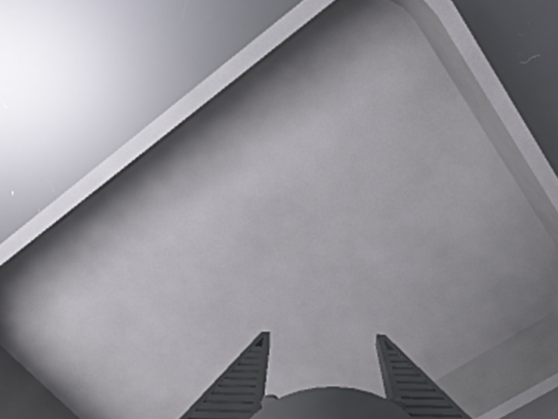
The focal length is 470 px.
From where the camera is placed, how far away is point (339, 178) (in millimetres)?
232

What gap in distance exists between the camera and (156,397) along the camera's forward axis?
27.9cm

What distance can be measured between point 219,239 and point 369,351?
0.343 ft

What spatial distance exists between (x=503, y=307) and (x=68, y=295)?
0.235m

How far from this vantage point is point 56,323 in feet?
0.877

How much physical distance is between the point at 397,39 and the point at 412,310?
139 mm

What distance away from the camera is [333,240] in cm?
24.2

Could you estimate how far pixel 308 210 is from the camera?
23.8 cm

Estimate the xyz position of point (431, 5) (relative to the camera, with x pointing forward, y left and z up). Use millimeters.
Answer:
(171, -56, 76)

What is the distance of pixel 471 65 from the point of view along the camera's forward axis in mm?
176

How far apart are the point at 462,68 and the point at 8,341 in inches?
10.78

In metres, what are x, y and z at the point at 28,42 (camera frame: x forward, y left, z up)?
(0.224, 0.115, 0.077)

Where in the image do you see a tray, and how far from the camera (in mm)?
(289, 242), 244 mm

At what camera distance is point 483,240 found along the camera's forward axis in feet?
0.778

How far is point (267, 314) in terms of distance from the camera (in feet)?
0.846
